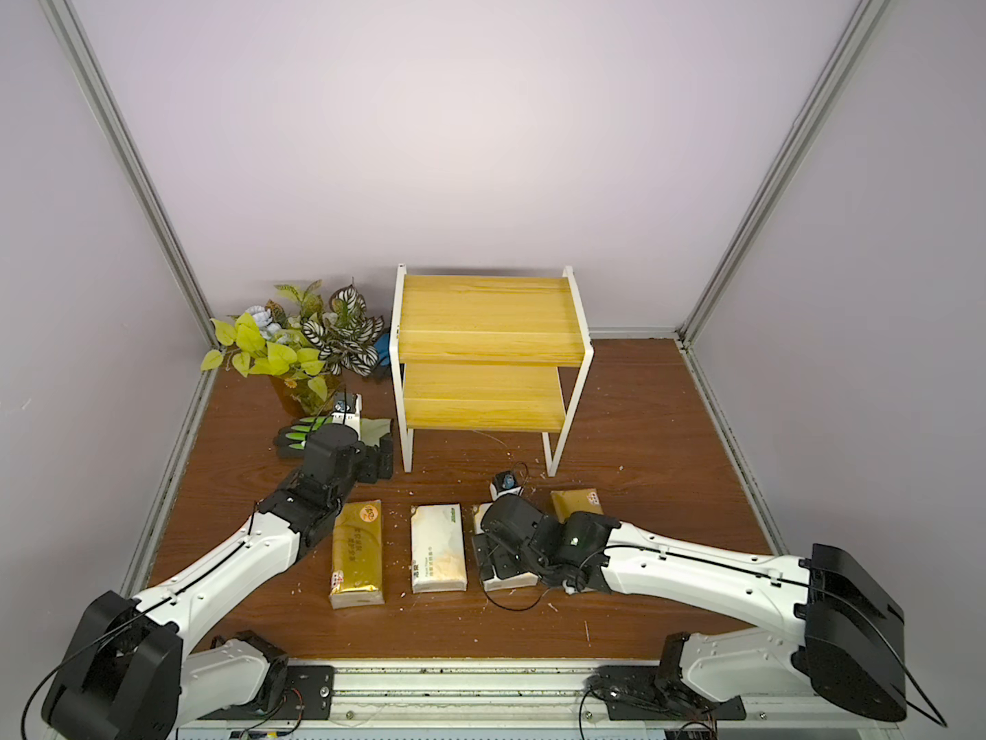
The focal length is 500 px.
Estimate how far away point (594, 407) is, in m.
1.094
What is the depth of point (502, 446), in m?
1.035
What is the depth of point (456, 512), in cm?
88.5
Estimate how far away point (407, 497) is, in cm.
96.7
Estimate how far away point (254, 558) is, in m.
0.535
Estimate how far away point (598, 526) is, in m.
0.580
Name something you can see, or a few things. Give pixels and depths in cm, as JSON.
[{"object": "artificial green leafy plant", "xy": [303, 333], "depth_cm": 84.8}]
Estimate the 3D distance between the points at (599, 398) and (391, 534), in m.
0.553
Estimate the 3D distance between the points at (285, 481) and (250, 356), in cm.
33.7
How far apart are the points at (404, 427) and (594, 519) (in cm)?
38.0
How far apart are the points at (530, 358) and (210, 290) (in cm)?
81.5
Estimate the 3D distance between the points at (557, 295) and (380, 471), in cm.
42.0
